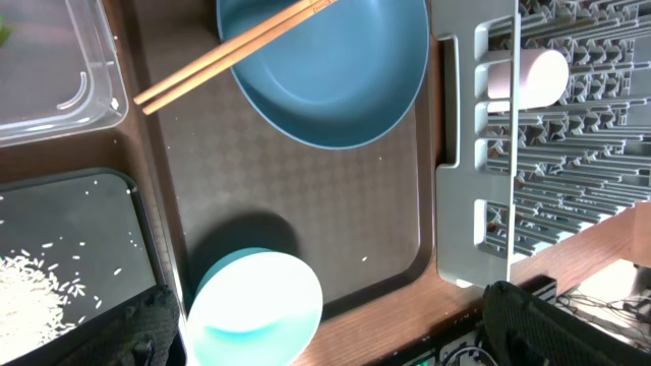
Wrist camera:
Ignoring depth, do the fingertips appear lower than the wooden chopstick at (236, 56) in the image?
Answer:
yes
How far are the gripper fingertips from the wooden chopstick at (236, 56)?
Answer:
about 195 millimetres
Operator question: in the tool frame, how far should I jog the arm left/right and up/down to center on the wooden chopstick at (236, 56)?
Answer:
64 millimetres to the left; 50 millimetres up
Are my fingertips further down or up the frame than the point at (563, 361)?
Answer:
up
